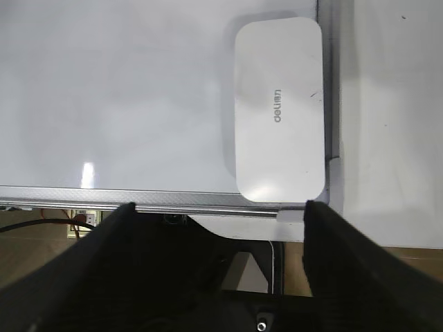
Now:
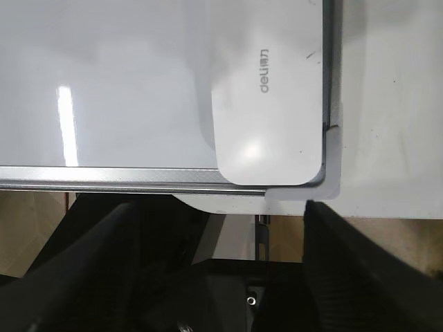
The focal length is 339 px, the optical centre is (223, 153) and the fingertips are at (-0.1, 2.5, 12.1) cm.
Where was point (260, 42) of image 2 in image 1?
[274, 83]
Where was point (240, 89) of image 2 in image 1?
[257, 119]
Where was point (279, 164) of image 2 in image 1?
[288, 184]
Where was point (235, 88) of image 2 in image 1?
[253, 119]
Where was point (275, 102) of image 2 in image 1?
[285, 131]
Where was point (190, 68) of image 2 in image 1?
[216, 111]
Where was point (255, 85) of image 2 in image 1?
[269, 116]
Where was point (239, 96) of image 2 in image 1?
[256, 125]
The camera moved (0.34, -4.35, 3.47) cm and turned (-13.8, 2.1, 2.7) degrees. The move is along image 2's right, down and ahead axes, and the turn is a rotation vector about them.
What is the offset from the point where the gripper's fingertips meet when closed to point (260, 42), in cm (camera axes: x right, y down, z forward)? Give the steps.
In image 1: (274, 83)
Lens distortion: small
Corrected for the turn = (274, 83) rotated by (13.8, -2.1, -2.7) degrees = (259, -10)
Shift in y = -10 - 42 = -52 px
Pixels from centre = -10 - 153 = -163 px
Depth = (focal length * move down - pixels from centre * move ahead) / shift = (339 * (-4.35) - (-163) * 3.47) / (-52) = (-1474.65 - (-565.61)) / (-52) = -909.04 / (-52) = 17.5 cm
Right of the camera = (x - centre x) * depth / focal length = (260 - 223) * 17.5 / 339 = 1.9 cm
Down from the camera = (y - centre y) * depth / focal length = (42 - 153) * 17.5 / 339 = -5.7 cm
From the fingertips = (right, down, depth) - fingertips = (1.9, -5.7, 17.5) - (-0.1, 2.5, 12.1) = (2.0, -8.2, 5.4) cm
Between the fingers? no
